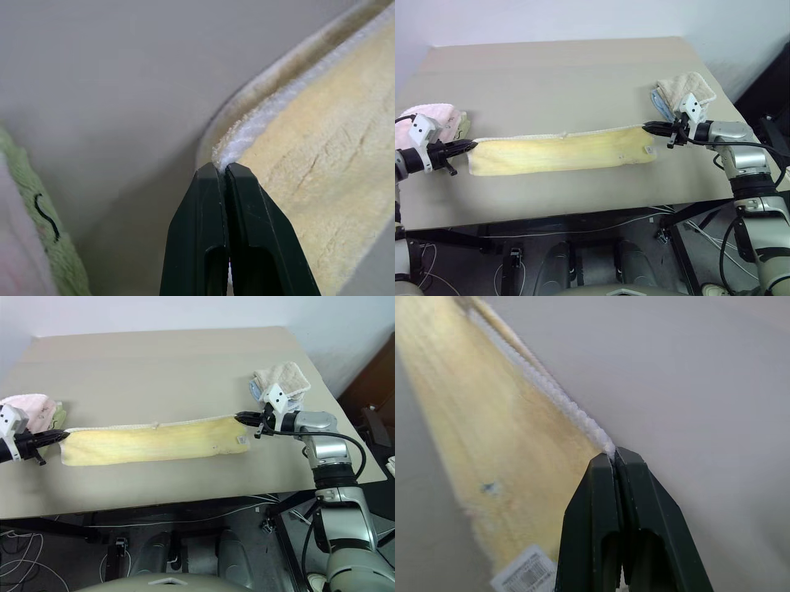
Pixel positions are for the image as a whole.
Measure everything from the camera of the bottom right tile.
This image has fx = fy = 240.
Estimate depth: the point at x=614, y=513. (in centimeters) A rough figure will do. about 6 centimeters
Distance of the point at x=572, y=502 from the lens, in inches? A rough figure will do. about 3 inches
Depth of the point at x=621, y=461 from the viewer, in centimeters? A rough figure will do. about 8 centimeters
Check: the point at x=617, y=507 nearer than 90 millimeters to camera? yes
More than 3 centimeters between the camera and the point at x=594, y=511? yes
